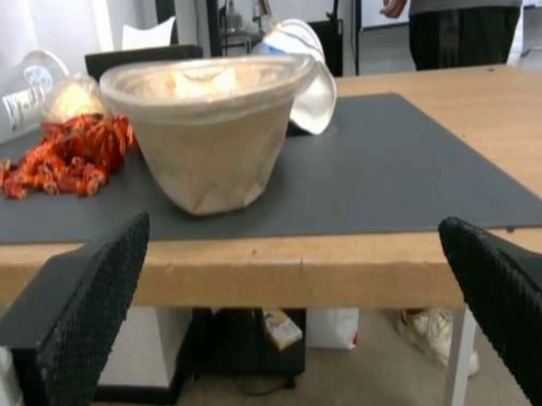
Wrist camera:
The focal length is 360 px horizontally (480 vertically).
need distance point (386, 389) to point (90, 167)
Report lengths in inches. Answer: 40.9 in.
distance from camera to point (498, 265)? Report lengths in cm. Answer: 9.4 cm.
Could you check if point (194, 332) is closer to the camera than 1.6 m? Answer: Yes.
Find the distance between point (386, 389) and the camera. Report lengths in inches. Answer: 42.5 in.
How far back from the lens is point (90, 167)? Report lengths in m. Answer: 0.290 m.
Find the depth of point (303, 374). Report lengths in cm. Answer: 114.9 cm.
